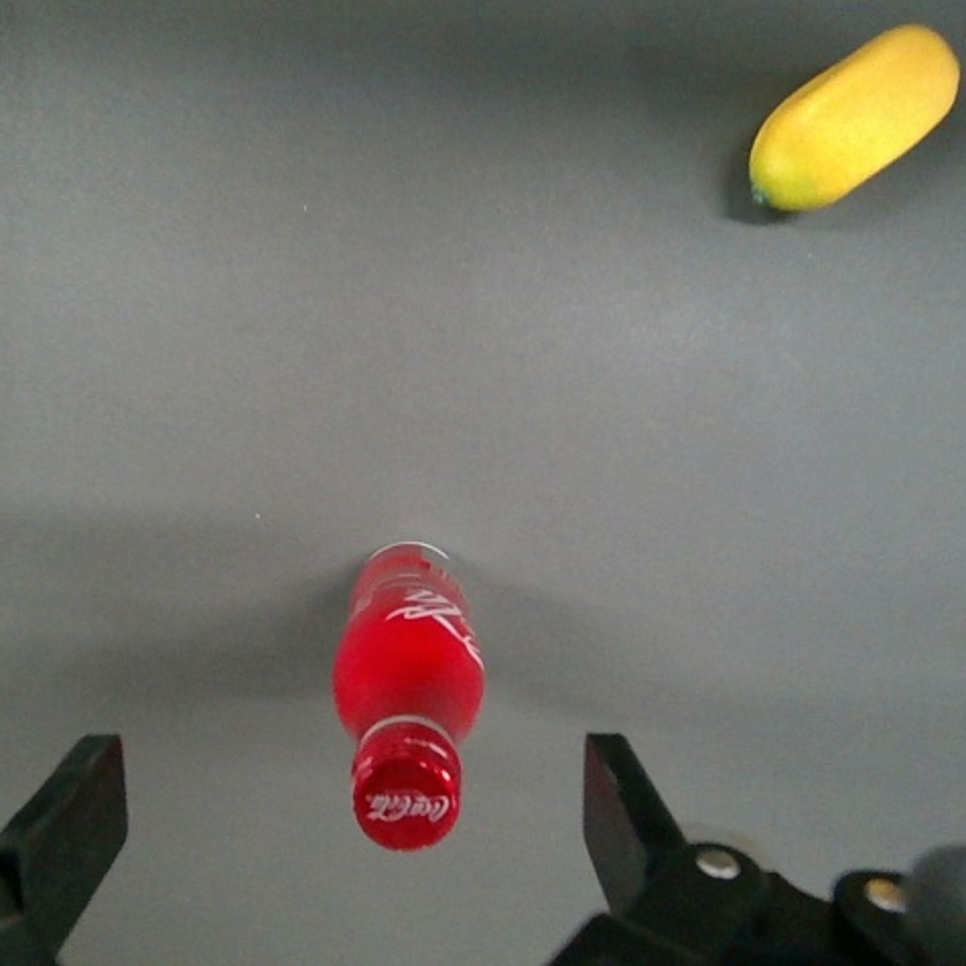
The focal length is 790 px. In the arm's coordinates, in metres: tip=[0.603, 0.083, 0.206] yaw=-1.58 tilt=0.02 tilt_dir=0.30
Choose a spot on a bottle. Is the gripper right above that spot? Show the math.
Bottle: pixel (410, 670)
Spot straight below the gripper: (366, 618)
Error right in the image ≈ 0.014 m
Error up in the image ≈ -0.009 m
Image right, in the arm's axes = (cos(yaw), sin(yaw)) = (cos(-1.58), sin(-1.58)) = (-0.009, -1.000)
Image up, in the arm's axes = (-sin(yaw), cos(yaw)) = (1.000, -0.009)
Move = error right × image right + error up × image up = 0.014 × (-0.009, -1.000) + (-0.009) × (1.000, -0.009) = (-0.009, -0.014) m
New position = tip + move = (0.603, 0.083) + (-0.009, -0.014) = (0.594, 0.069) m
Distance to move = √((-0.009)² + (-0.014)²) = 0.017 m
Lined up (within 0.02 m)? 0.017 < 0.02, so yes
